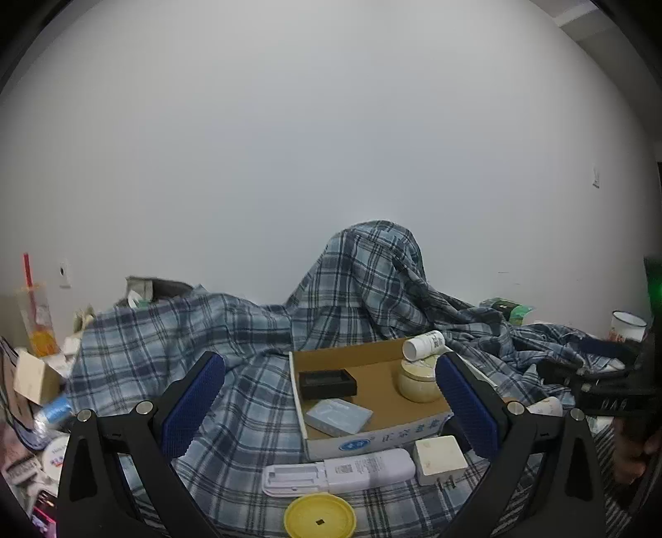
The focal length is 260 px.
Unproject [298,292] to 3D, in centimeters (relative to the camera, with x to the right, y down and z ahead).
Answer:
(-6.2, 2.6, 48.6)

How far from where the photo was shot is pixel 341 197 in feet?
1.762

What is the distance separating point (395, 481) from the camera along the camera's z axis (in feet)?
0.570

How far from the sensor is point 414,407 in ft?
0.947

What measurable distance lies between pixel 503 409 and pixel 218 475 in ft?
0.793

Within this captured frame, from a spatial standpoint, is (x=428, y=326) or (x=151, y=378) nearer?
(x=151, y=378)

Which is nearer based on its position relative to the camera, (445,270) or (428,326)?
(428,326)

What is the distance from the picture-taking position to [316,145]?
1.669ft

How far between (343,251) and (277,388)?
23.3cm

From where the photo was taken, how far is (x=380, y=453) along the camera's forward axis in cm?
20.2

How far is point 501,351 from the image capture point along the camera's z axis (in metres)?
0.359

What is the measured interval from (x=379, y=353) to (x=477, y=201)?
478 mm

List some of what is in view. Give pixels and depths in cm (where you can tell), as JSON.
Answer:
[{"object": "cream jar", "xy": [416, 379], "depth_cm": 29.1}, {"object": "open cardboard box", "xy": [372, 439], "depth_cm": 21.0}, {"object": "drink cup", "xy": [35, 319]}, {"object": "white remote", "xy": [339, 472], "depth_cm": 18.0}, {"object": "black frame case", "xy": [327, 383], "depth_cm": 29.1}, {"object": "white pill bottle", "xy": [422, 346], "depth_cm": 30.8}]

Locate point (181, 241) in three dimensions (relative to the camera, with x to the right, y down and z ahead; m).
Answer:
(-0.348, -0.088, 0.516)

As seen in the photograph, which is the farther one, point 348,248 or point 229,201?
point 229,201

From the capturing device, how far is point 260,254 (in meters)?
0.543

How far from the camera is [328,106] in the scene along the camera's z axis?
1.607 ft

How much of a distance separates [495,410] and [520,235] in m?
0.767
